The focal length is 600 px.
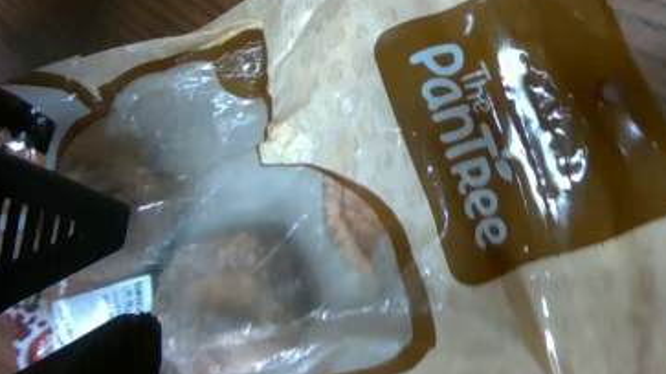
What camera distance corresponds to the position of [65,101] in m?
0.222

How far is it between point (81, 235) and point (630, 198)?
15.9 cm

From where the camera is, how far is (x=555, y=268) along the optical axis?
159 mm

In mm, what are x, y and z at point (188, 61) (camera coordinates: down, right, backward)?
(-43, -48, -208)

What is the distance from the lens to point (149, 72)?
0.215 m

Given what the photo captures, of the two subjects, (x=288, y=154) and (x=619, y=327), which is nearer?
(x=619, y=327)

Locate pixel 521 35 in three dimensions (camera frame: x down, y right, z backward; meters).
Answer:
(-0.042, 0.053, -0.158)

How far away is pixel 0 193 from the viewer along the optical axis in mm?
160

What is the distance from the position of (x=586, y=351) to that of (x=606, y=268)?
2.3 cm

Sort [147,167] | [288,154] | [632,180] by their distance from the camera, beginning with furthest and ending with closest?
1. [147,167]
2. [288,154]
3. [632,180]

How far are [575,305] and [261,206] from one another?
100 millimetres

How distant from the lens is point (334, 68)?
0.183 meters

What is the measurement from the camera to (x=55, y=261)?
18.2 cm

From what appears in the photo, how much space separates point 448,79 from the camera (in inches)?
6.56

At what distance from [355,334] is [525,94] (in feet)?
0.287

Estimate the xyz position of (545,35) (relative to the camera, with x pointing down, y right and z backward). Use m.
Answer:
(-0.042, 0.060, -0.157)

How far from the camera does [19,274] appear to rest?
171mm

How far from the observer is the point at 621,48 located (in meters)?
0.153

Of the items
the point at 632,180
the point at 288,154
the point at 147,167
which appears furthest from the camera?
the point at 147,167

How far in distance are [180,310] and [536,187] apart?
12.2 centimetres

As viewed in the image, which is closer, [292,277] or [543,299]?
[543,299]

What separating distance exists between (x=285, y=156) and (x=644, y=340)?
0.386 feet

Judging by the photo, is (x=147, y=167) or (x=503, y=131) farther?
(x=147, y=167)
